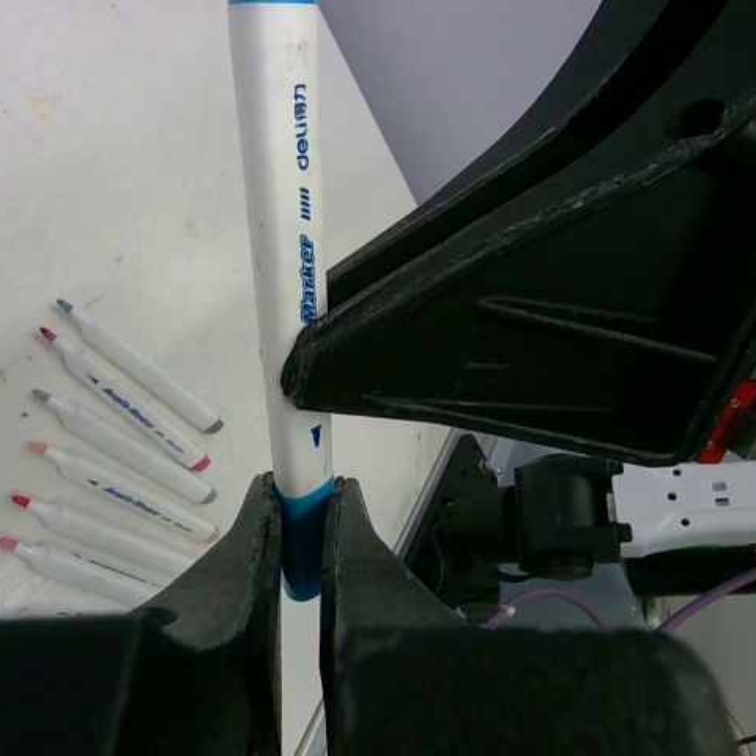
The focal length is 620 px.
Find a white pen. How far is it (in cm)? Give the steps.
Location: (79, 363)
Endpoints: (39, 329), (203, 469)
Size in pixels = sqrt((203 - 39)^2 + (469 - 329)^2) = 216 px
Physical size ≈ 11.4 cm
Depth = focal length * physical size / size in pixels = 620 * 11.4 / 216 = 32.7 cm
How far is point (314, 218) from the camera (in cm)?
10.0
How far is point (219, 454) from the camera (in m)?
0.367
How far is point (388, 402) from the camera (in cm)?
11.2
